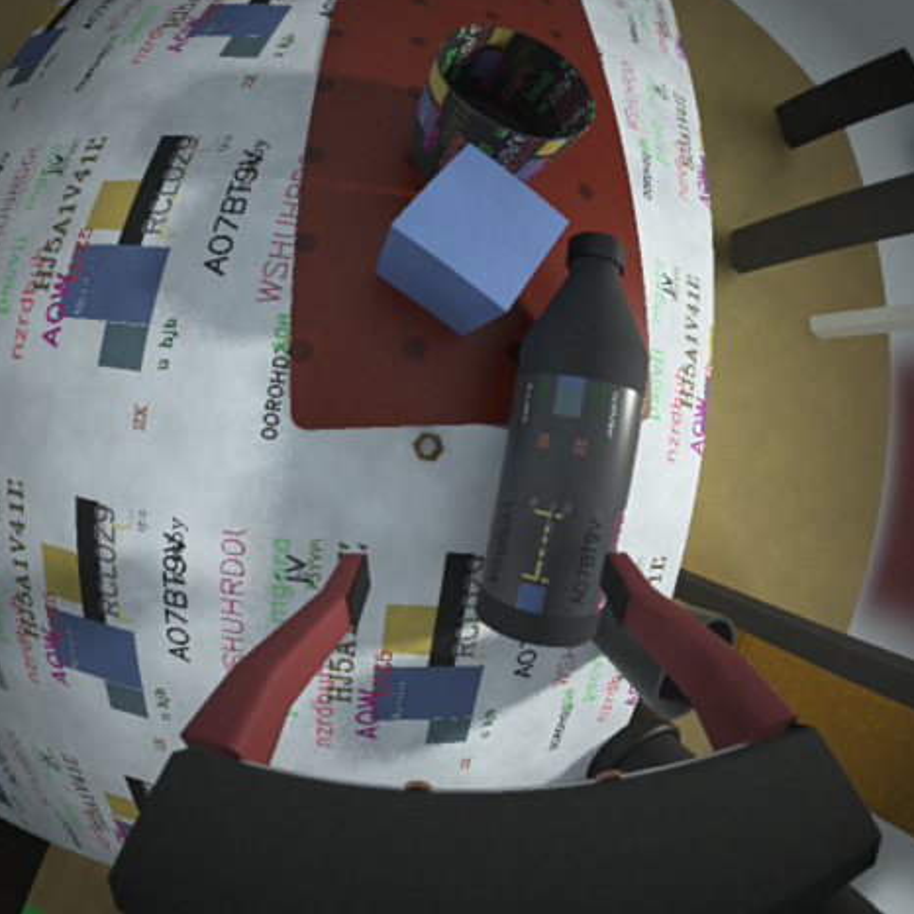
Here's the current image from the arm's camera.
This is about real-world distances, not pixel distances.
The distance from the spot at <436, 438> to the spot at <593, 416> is 7.5 cm.
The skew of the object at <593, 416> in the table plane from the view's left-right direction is 80 deg.
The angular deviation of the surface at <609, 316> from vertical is 61 deg.
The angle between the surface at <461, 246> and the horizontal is 0 deg.
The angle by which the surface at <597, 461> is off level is 11 deg.
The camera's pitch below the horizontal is 72 deg.
